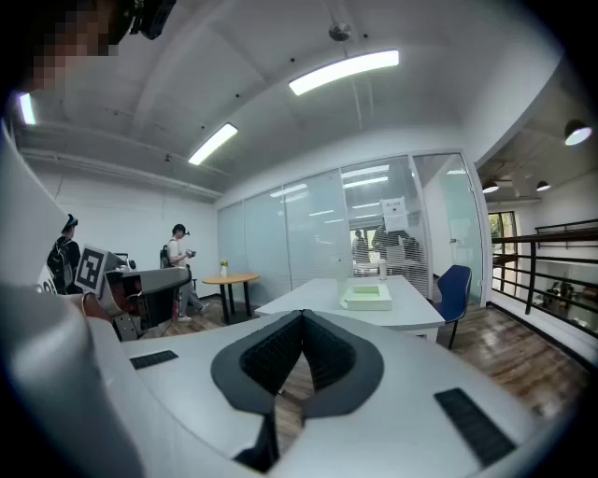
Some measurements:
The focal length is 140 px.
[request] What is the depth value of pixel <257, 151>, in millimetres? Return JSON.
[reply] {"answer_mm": 2731}
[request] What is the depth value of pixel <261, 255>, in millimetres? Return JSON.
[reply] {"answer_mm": 2589}
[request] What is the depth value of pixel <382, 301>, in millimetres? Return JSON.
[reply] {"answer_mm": 607}
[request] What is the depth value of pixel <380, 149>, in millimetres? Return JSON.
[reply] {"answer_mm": 1722}
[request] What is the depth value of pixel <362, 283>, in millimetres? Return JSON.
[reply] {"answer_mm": 1177}
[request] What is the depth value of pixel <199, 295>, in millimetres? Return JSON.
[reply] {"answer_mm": 2702}
